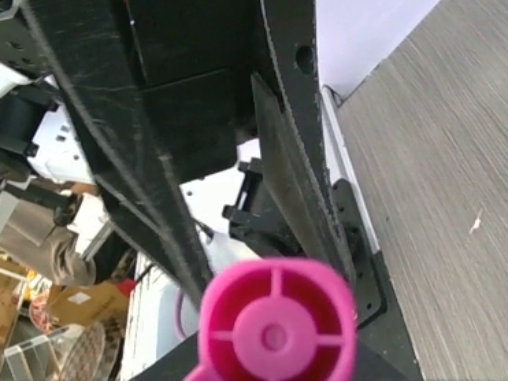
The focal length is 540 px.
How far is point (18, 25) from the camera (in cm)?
25.9
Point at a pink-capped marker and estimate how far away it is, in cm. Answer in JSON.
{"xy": [278, 317], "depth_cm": 6.3}
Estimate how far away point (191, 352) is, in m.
0.090
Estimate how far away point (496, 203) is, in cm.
45.4
